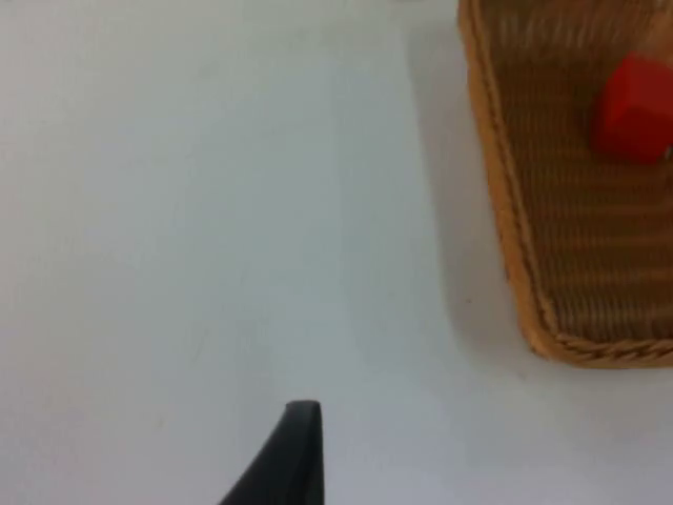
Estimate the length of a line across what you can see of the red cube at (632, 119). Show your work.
Real size ≈ 7.9 cm
Edges: (632, 54), (632, 160)
Size in pixels = 160 - 54 = 106 px
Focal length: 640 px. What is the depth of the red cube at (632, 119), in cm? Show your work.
Depth = focal length * real size / size in pixels = 640 * 7.9 / 106 = 47.7 cm
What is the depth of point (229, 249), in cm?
45.7
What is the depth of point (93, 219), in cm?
45.7
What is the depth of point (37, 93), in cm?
50.6
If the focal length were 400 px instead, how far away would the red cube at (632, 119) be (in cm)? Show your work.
Depth = focal length * real size / size in pixels = 400 * 7.9 / 106 = 29.8 cm
